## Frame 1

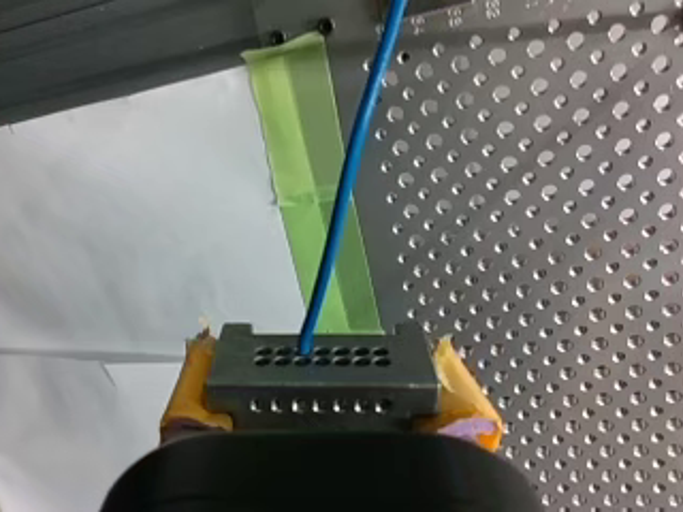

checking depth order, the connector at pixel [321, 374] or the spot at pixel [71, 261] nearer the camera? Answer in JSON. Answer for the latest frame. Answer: {"answer": "connector at pixel [321, 374]"}
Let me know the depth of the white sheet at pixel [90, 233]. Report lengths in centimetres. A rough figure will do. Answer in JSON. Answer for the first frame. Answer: {"answer_cm": 47}
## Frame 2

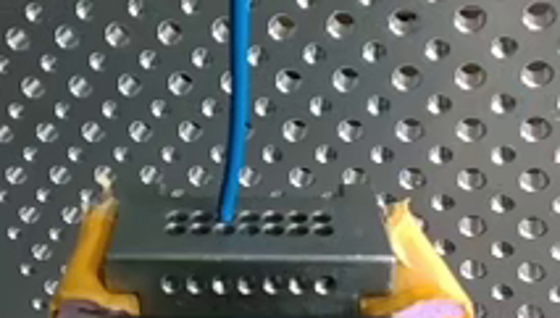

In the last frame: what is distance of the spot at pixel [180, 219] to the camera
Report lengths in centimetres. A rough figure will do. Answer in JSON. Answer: {"answer_cm": 12}
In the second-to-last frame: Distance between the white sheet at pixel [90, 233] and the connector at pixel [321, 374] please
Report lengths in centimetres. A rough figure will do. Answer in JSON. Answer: {"answer_cm": 40}
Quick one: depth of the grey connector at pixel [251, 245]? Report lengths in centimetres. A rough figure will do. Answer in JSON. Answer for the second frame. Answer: {"answer_cm": 11}
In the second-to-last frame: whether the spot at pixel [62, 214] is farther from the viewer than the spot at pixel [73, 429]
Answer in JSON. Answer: {"answer": false}
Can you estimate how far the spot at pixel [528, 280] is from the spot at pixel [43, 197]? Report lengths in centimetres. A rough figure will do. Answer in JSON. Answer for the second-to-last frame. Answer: {"answer_cm": 34}
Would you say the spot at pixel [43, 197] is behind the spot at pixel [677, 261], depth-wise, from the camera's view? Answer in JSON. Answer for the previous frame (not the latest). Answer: {"answer": true}
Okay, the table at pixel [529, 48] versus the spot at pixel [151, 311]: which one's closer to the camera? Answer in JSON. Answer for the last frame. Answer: {"answer": "spot at pixel [151, 311]"}
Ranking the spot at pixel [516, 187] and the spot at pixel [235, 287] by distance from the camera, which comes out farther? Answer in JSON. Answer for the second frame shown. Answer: {"answer": "spot at pixel [516, 187]"}
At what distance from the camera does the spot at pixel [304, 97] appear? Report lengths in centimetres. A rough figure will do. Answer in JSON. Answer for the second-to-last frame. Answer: {"answer_cm": 39}
